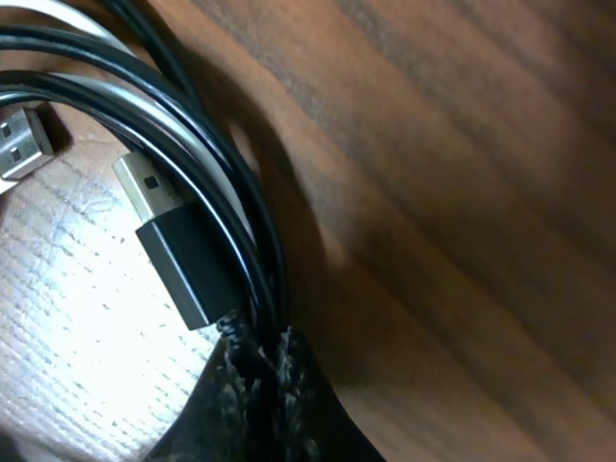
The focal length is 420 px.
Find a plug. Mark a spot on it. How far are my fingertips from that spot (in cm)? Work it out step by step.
Where the fingertips would meet: at (250, 381), depth ≈ 9.5 cm
Plug: at (180, 238), depth ≈ 8.6 cm
Ahead = object depth − fingertip depth = 8.6 − 9.5 = -0.9 cm
Right of the fingertips ≈ -1.4 cm
Down from the fingertips ≈ -3.3 cm
Distance = √(ahead² + right² + down²) = √((-0.9)² + (-1.4)² + (-3.3)²) = 3.7 cm
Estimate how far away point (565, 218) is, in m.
0.08
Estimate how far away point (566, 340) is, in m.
0.09
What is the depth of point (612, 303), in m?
0.09
